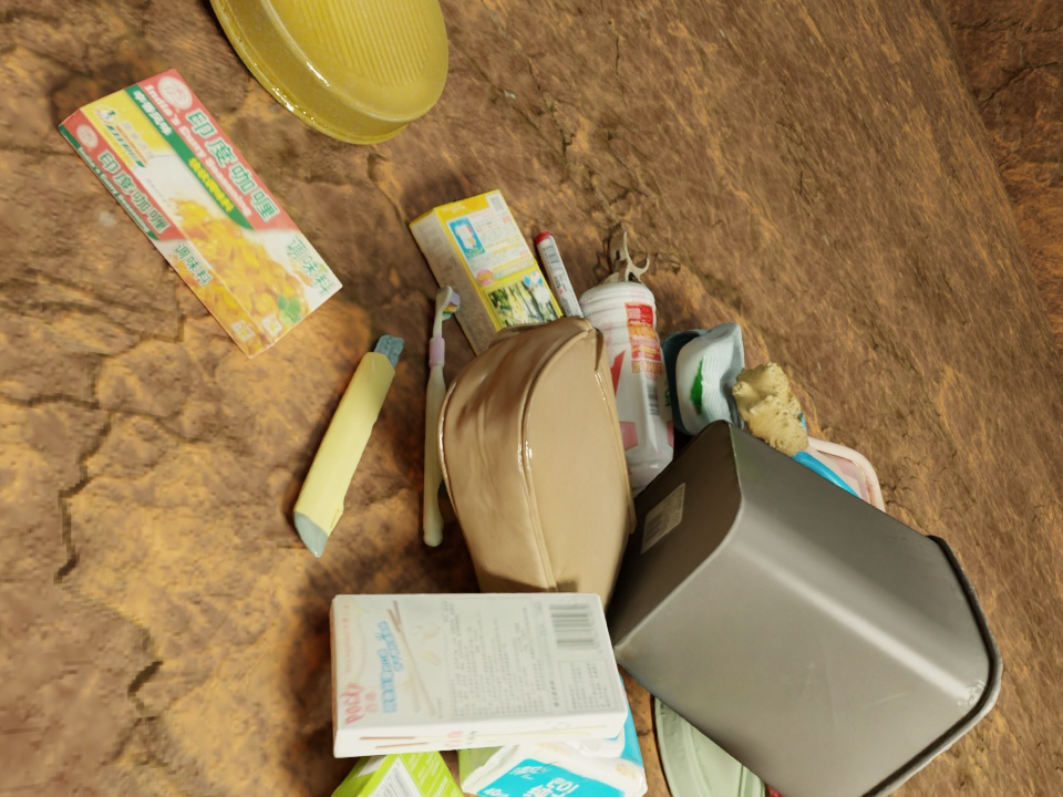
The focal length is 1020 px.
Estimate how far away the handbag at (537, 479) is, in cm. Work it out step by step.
Endpoints: (550, 321), (603, 605)
True size ≈ 18.7 cm
Apparent size = sqrt((603 - 550)^2 + (605 - 321)^2) = 289 px
Depth = focal length * true size / apparent size = 1020 * 18.7 / 289 = 66.0 cm
